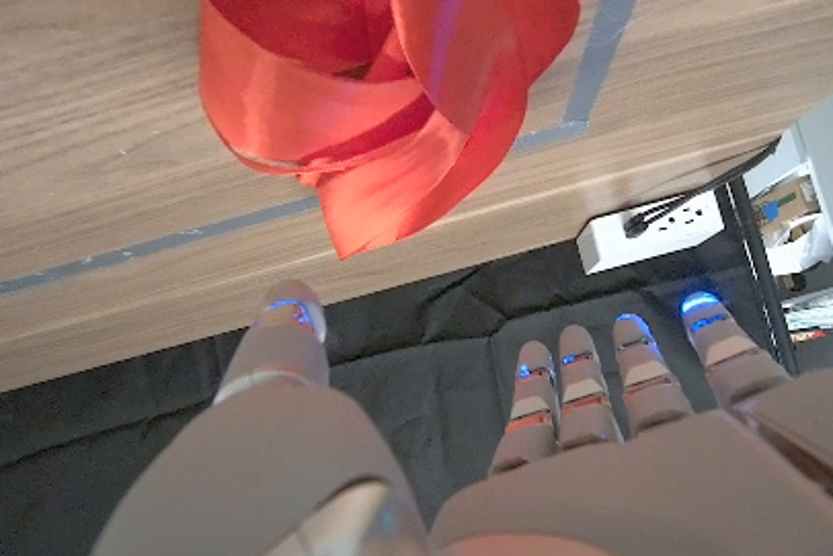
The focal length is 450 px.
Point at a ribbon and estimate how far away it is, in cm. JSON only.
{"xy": [384, 91], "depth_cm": 16.5}
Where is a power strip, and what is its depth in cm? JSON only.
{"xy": [657, 226], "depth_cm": 49.7}
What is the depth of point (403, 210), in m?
0.238
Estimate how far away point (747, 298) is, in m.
0.632
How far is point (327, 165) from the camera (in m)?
0.193
